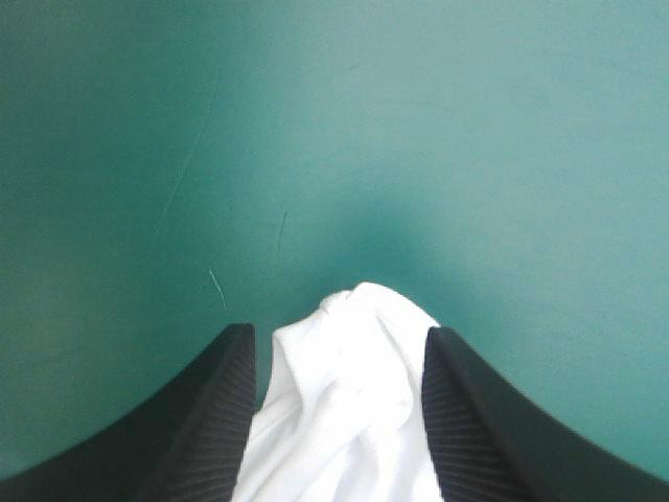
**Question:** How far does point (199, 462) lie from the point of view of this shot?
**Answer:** 79 millimetres or so.

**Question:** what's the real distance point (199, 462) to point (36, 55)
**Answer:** approx 189 millimetres

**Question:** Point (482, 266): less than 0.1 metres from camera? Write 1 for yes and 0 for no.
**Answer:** 0

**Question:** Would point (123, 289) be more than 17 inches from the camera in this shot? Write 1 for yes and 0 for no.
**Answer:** 0

